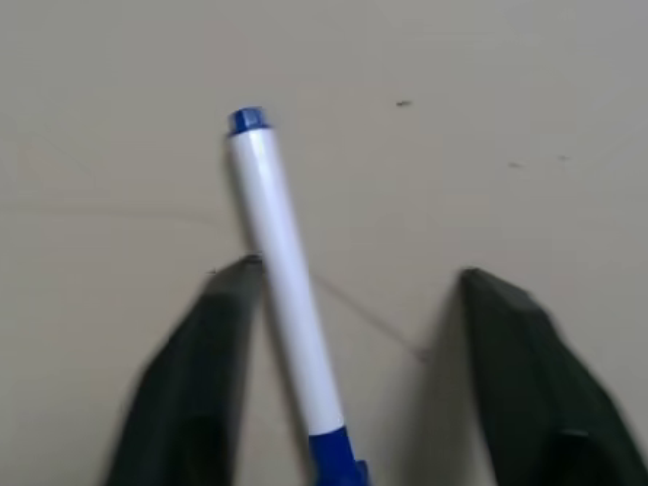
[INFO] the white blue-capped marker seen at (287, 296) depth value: 13 cm
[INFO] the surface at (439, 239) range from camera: 13 cm
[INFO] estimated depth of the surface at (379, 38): 13 cm
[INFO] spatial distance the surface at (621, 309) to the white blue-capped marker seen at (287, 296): 7 cm
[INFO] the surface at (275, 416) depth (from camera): 13 cm
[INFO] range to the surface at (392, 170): 13 cm
